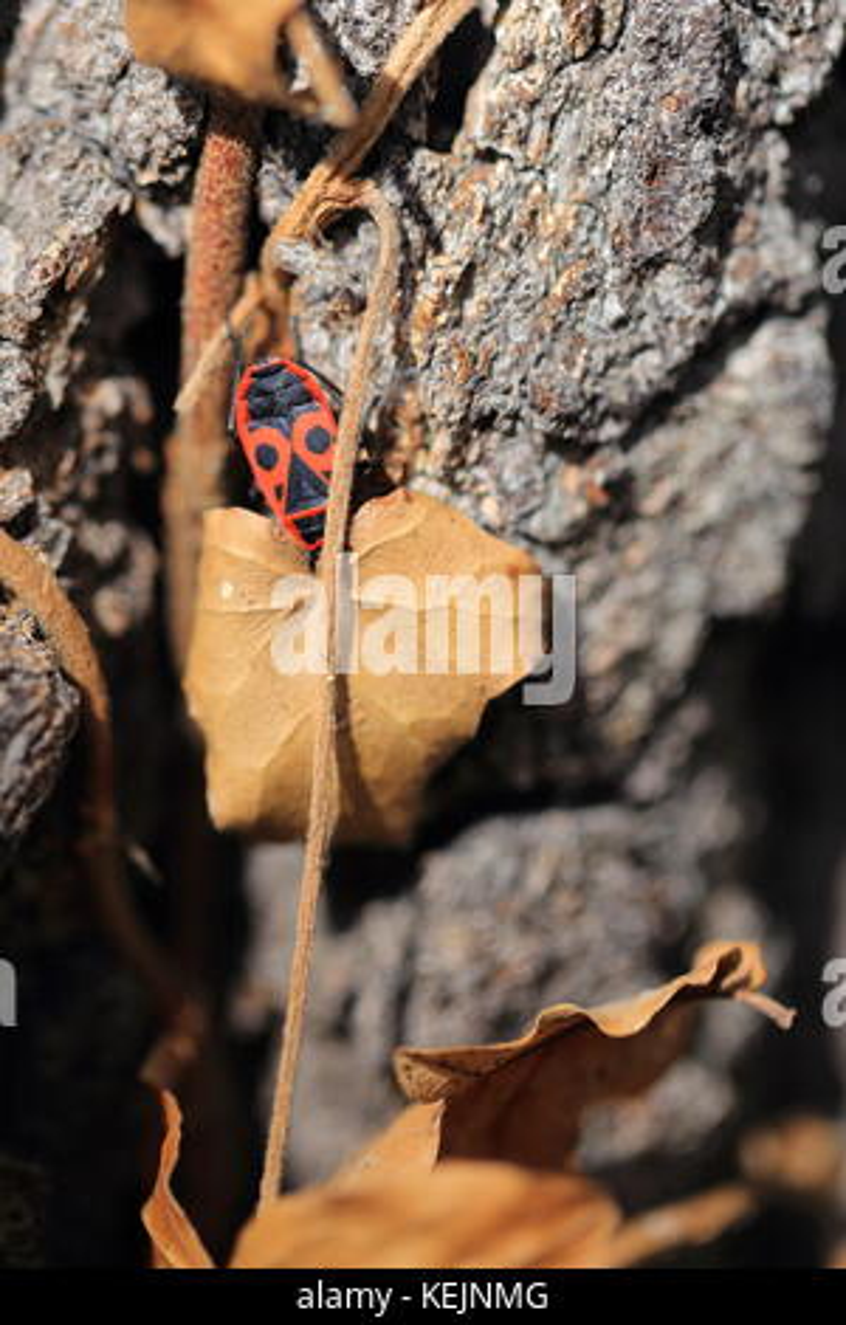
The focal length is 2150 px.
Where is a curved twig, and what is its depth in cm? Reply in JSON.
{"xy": [328, 700], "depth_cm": 10.3}
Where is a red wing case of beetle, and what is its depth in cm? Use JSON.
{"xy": [289, 444], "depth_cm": 10.4}
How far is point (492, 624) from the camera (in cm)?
10.5
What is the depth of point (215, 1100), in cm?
12.2
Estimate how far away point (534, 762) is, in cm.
11.9
